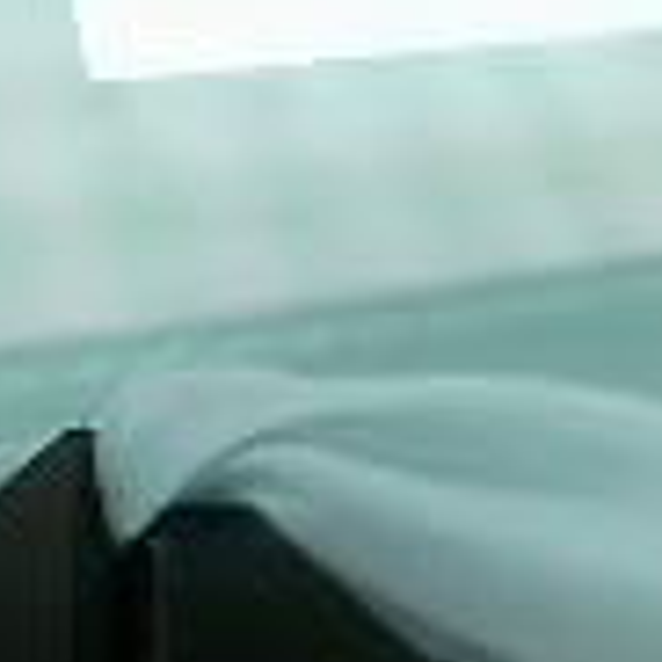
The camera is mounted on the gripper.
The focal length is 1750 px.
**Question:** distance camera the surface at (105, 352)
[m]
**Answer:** Around 0.753 m.

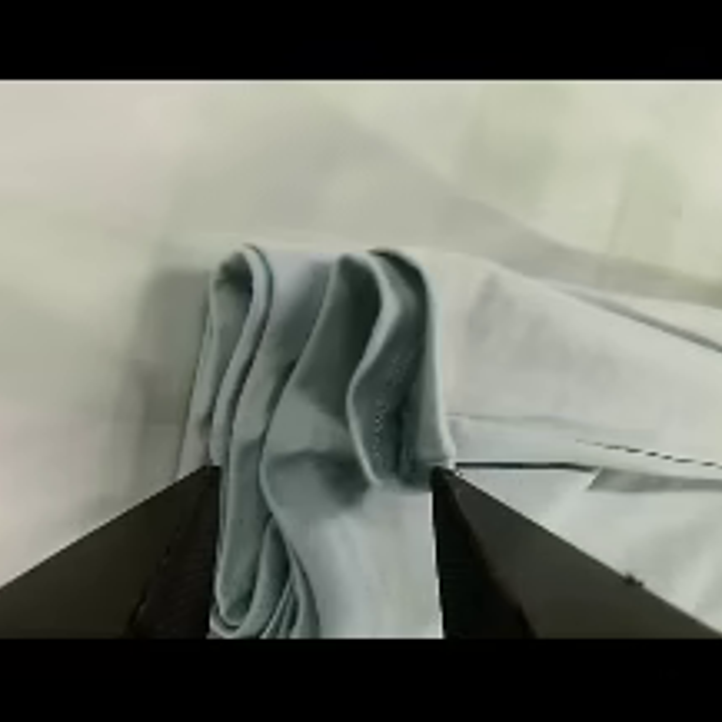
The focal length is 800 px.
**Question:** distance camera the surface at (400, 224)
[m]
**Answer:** Around 0.209 m.

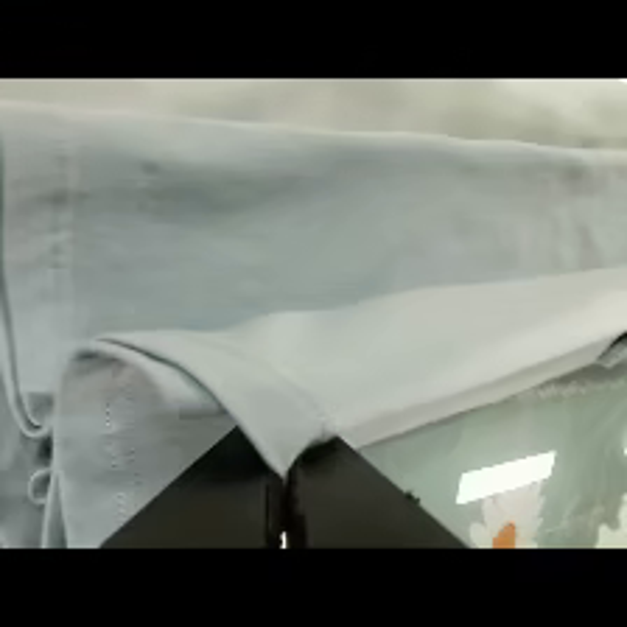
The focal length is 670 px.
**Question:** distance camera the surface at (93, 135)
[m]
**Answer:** Around 0.210 m.

